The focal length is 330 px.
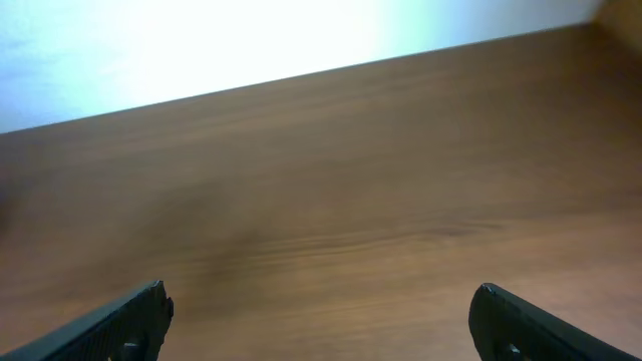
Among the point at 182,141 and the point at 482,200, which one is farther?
the point at 182,141

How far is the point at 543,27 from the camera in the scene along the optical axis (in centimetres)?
66.4

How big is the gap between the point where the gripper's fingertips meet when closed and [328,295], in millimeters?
315

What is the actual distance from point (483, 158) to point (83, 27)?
0.711 metres

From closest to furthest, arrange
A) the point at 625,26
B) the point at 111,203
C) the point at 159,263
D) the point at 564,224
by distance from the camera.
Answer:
1. the point at 564,224
2. the point at 159,263
3. the point at 111,203
4. the point at 625,26

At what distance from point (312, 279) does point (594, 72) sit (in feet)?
1.986

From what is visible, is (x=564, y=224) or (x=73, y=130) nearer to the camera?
(x=564, y=224)

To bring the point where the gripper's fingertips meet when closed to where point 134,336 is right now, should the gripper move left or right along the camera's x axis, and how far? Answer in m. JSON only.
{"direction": "left", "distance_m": 0.045}

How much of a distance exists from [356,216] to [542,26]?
0.585 meters

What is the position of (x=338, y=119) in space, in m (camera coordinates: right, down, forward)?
(0.037, -0.107, 0.588)

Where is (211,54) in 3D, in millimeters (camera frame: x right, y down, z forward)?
(-209, -244, 634)

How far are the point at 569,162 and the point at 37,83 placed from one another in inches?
37.32

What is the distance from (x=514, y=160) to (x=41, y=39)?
82.3 cm

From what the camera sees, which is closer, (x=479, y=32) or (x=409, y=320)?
(x=409, y=320)

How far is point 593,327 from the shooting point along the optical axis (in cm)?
32.9

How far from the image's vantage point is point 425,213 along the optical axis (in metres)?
0.442

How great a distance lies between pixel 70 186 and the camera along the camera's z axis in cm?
58.5

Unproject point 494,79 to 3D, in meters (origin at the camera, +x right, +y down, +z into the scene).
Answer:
(0.324, -0.183, 0.595)

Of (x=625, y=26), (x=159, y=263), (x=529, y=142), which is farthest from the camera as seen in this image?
(x=625, y=26)

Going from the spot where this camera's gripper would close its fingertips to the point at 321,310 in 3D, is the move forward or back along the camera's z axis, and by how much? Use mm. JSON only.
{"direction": "forward", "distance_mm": 287}

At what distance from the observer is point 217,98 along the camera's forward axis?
0.687 meters

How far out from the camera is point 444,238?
41.4 cm

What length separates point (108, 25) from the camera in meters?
0.574

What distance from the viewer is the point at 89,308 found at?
427mm

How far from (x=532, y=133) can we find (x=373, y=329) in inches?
15.21

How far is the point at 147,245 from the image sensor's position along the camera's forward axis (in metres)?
0.477

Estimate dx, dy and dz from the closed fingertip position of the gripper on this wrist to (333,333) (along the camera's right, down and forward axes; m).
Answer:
(0.017, 0.138, 0.269)
